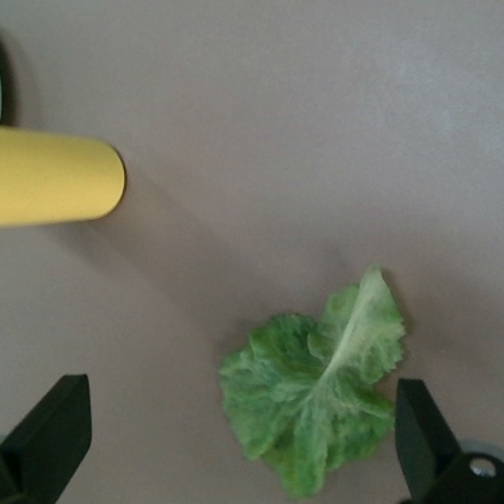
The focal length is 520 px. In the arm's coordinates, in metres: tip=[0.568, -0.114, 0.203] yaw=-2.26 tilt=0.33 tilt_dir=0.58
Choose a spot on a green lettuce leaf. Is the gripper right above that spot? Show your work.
Green lettuce leaf: at (307, 413)
Going straight down, the gripper lands at: (354, 283)
Gap right in the picture: about -0.030 m
Gap up in the picture: about -0.087 m
Picture right, in the arm's axes = (cos(yaw), sin(yaw)) = (cos(-2.26), sin(-2.26)) = (-0.636, -0.772)
Picture up, in the arm's axes = (-sin(yaw), cos(yaw)) = (0.772, -0.636)
Move = gap right * picture right + gap up * picture up = -0.030 * (-0.636, -0.772) + (-0.087) * (0.772, -0.636) = (-0.048, 0.078) m
Target = tip + move = (0.568, -0.114) + (-0.048, 0.078) = (0.520, -0.036) m
Length of the move = sqrt((-0.048)^2 + 0.078^2) = 0.092 m
Lined up (within 0.02 m)? 0.092 >= 0.02, so no
